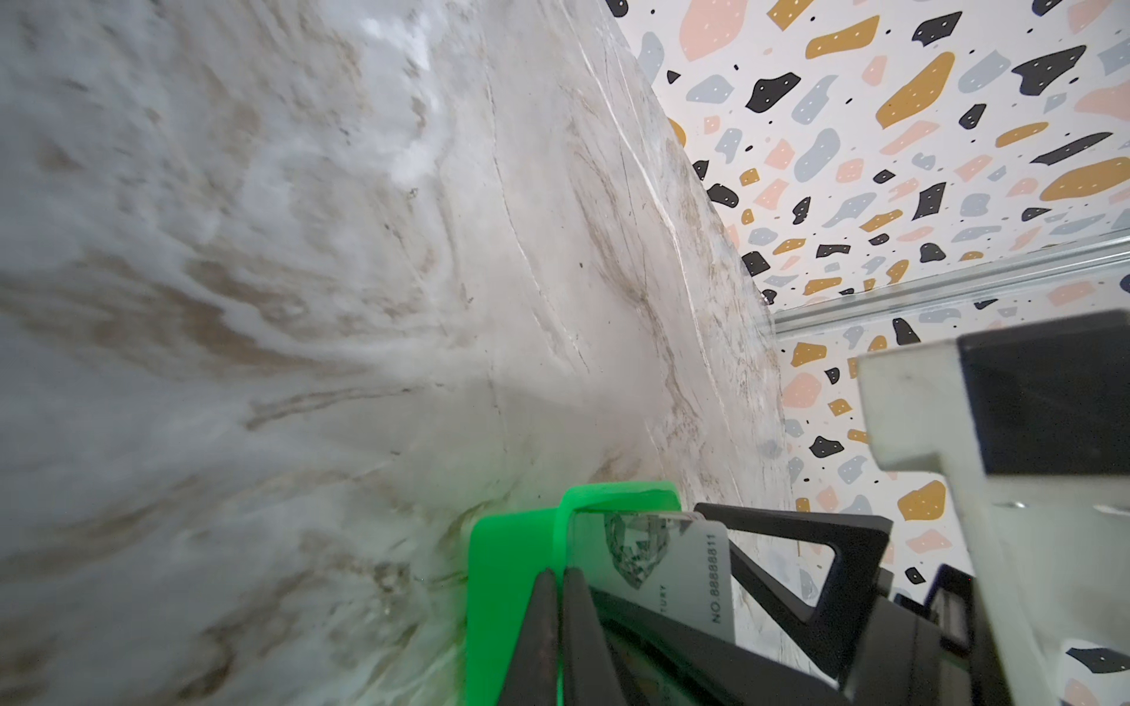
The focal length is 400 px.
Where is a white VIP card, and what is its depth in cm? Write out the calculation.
Pixel: (630, 560)
Opposite edges: (642, 606), (678, 513)
Size in pixels = √((678 - 642)² + (606 - 513)²) = 100 px
True size ≈ 2.6 cm
Distance = focal length · true size / size in pixels = 400 · 2.6 / 100 = 10.4 cm
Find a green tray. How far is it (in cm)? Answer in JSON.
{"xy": [515, 542], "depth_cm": 10.9}
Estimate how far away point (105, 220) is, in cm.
7.6
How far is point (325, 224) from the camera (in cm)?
10.9
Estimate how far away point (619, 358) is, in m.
0.23
